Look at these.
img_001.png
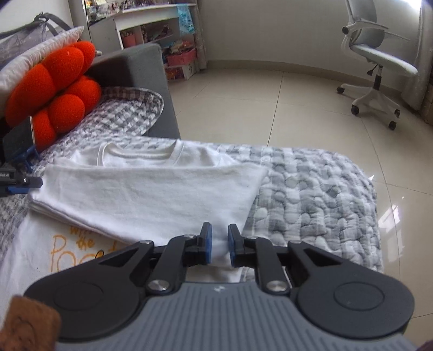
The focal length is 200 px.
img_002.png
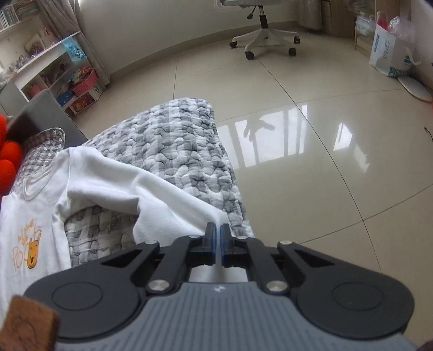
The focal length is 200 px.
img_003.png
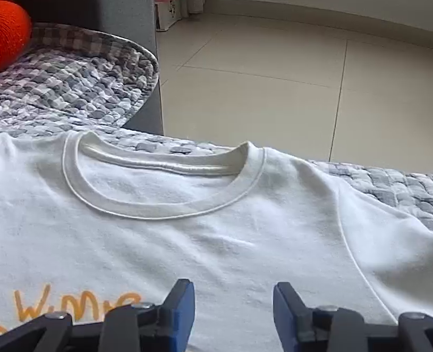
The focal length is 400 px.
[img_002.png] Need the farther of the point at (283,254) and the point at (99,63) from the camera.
The point at (99,63)
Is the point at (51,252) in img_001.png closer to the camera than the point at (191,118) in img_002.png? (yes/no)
Yes
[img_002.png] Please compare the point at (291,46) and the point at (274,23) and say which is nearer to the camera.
The point at (291,46)
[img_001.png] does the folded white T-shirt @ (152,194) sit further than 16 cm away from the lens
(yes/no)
Yes
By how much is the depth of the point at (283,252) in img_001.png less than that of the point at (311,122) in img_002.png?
67.8 cm
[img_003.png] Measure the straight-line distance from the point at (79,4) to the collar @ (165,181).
About 42.9 cm
